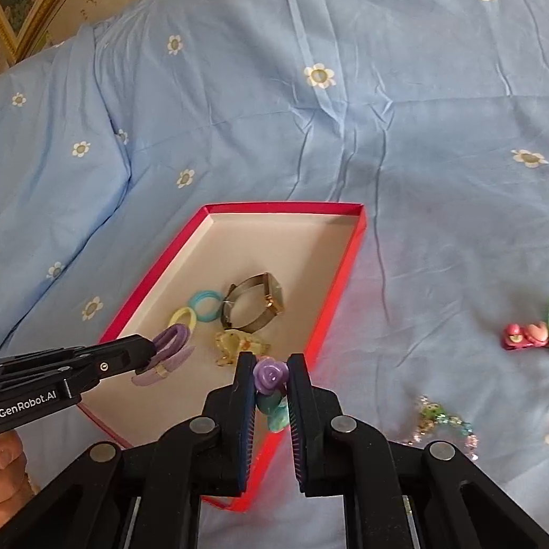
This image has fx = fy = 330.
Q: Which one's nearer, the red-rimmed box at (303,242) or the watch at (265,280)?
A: The nearer one is the watch.
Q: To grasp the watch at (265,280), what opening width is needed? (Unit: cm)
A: 6.2 centimetres or so.
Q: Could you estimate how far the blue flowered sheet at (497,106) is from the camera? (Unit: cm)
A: Approximately 31.9 centimetres.
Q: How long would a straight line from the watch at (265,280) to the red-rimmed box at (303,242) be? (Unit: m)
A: I get 0.075 metres.
